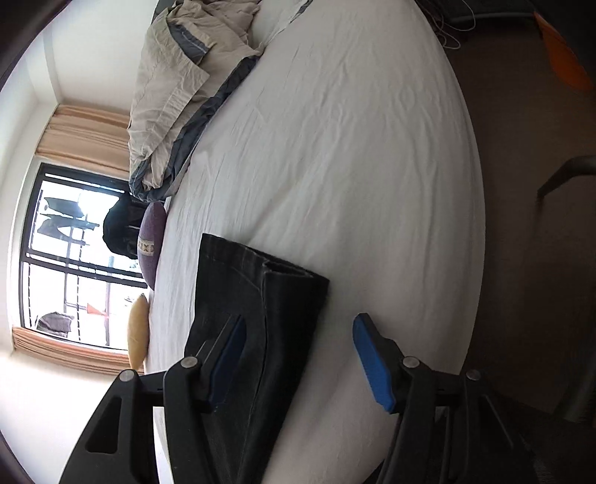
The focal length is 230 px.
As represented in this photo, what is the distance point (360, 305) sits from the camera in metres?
0.12

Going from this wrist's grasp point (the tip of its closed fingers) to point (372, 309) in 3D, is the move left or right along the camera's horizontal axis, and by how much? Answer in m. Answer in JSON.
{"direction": "right", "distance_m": 0.036}

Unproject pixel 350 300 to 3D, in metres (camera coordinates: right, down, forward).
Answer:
(0.028, 0.024, 0.121)

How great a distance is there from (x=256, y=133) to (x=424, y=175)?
0.840 ft

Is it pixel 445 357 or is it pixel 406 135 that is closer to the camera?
pixel 445 357

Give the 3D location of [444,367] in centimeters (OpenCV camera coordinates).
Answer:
(6.5, 5.0, 7.8)

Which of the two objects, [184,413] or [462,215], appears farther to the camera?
[462,215]

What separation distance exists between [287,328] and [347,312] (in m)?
0.04

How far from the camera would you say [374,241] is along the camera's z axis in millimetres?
116

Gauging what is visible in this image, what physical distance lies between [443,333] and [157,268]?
3.371 ft

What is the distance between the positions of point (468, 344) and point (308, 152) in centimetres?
17.5

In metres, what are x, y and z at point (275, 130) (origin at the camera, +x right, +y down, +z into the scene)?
(-0.027, -0.146, 0.237)

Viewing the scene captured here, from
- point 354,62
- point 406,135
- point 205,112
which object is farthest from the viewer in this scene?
point 205,112

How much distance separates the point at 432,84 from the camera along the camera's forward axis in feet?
0.32

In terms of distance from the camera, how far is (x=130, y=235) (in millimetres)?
1697

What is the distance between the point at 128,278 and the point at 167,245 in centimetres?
187.9

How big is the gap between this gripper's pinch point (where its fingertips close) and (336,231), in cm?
5.7

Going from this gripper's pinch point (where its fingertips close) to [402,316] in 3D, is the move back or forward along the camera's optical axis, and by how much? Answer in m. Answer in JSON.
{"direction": "back", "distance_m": 0.032}

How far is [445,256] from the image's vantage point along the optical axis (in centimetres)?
8.8

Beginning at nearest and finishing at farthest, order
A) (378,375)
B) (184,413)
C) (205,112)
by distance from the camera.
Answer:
(184,413) → (378,375) → (205,112)

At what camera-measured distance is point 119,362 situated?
1.96 m

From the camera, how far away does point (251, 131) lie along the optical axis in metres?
0.30

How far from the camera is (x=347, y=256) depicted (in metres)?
0.13

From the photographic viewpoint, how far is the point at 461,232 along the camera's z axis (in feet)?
0.28

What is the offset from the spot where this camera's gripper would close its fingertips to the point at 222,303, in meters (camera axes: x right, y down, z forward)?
(-0.075, 0.009, 0.078)

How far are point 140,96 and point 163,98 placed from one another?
167 mm

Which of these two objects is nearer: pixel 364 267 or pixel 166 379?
pixel 166 379
